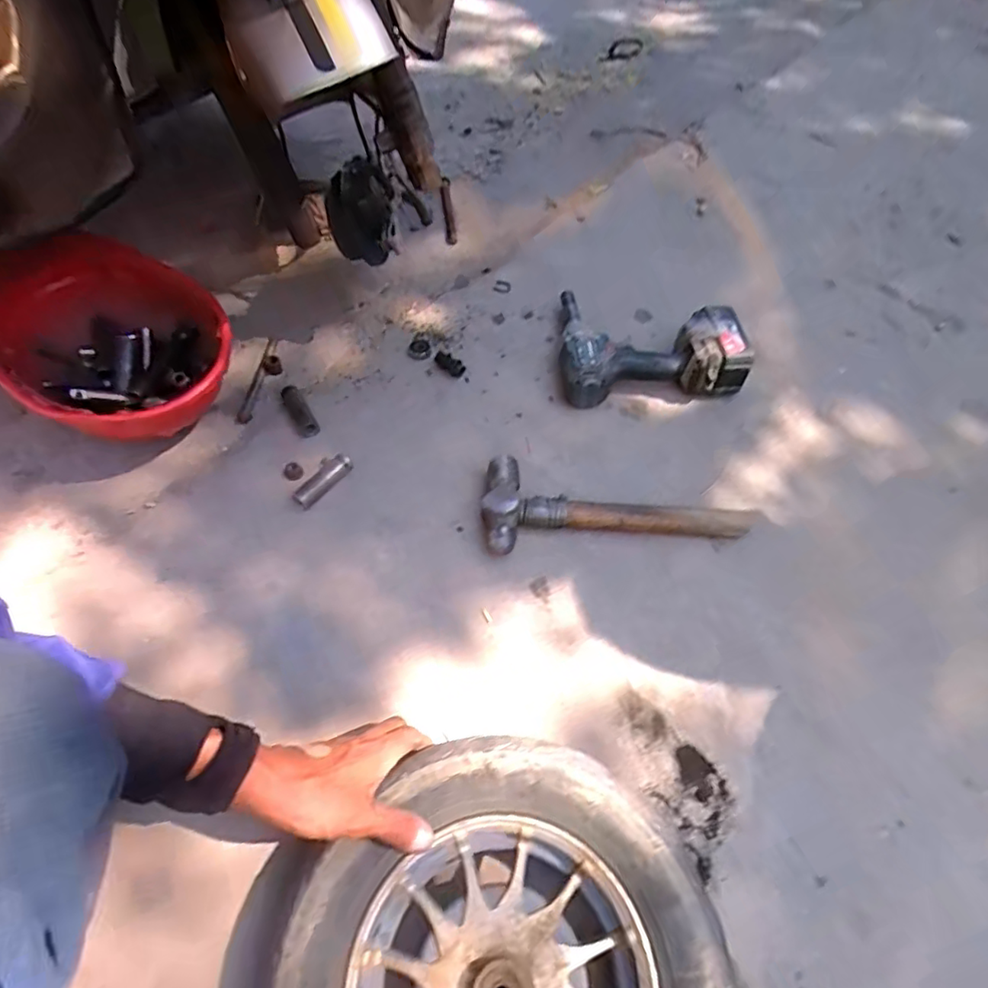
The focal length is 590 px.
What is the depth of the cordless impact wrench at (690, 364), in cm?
81.8
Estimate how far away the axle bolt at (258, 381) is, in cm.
78.0
